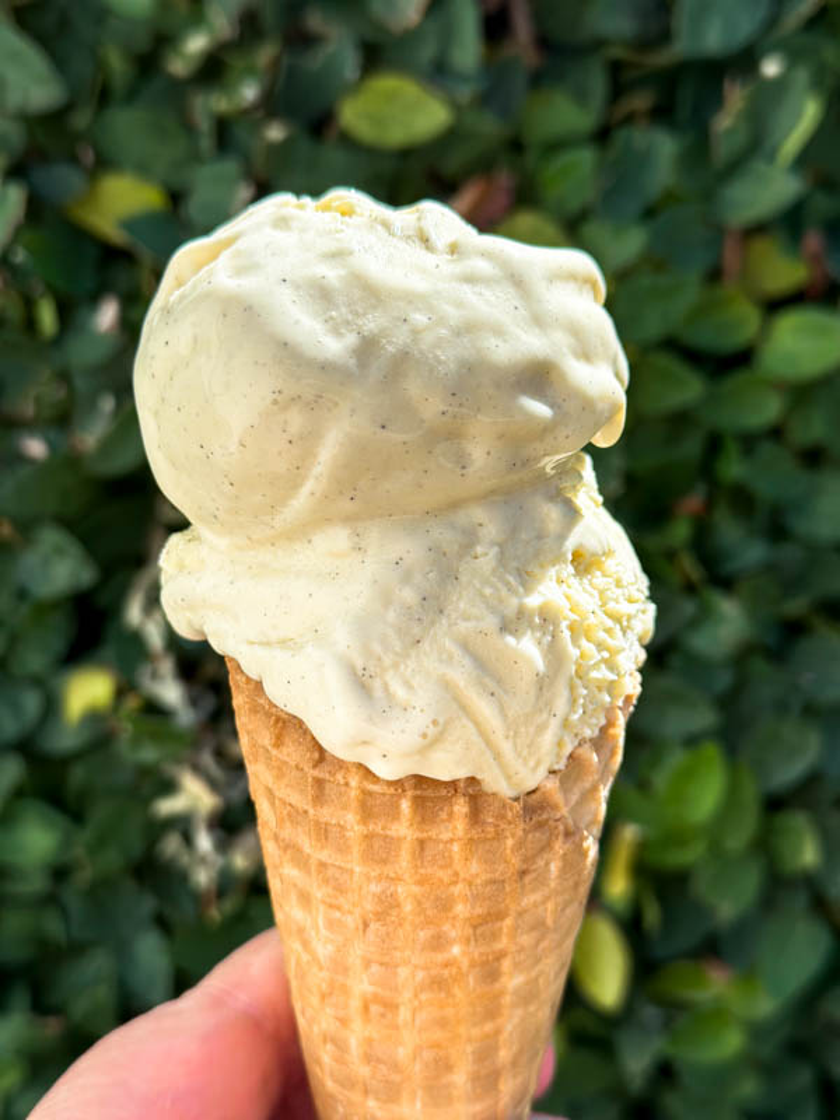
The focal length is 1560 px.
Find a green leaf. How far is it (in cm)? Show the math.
Position in the image: (394, 112)
Edge pixels: (338, 109), (454, 115)
Apparent size = √((454 - 338)² + (115 - 109)²) = 116 px
True size ≈ 4.3 cm
Distance from the camera = focal length × true size / apparent size = 1560 × 4.3 / 116 = 57.8 cm
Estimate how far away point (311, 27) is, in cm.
57.9
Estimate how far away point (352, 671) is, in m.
0.421
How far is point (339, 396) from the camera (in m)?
0.412
